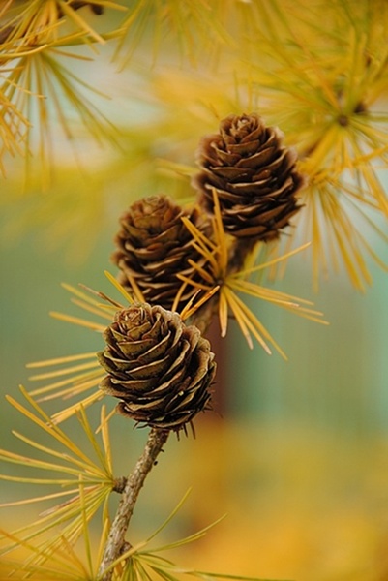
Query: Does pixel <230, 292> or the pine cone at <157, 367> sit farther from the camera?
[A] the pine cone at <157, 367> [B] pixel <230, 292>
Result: [B]
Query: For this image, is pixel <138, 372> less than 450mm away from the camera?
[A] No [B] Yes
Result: [B]
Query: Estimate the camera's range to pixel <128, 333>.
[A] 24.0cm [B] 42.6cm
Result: [A]
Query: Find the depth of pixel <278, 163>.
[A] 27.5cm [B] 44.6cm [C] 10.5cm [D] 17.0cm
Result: [A]
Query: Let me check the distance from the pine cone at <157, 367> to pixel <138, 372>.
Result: 0.4cm
